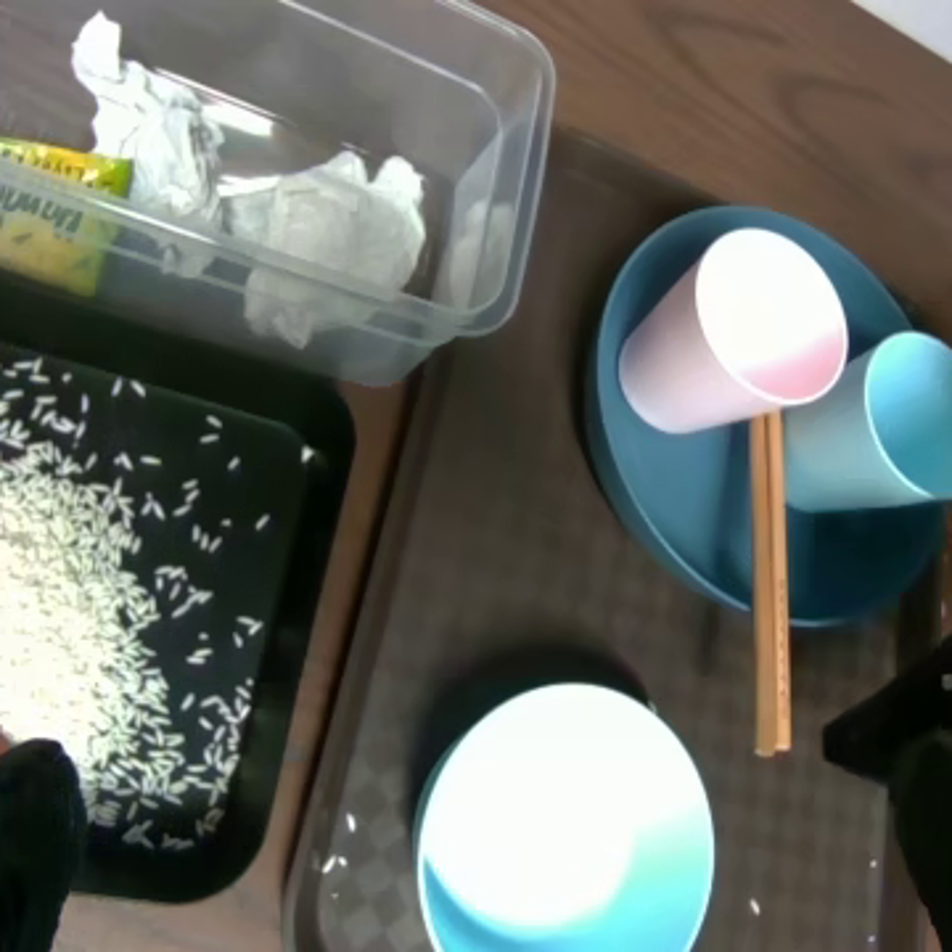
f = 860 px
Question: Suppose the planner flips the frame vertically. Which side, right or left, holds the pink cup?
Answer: right

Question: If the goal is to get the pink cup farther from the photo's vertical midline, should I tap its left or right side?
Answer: left

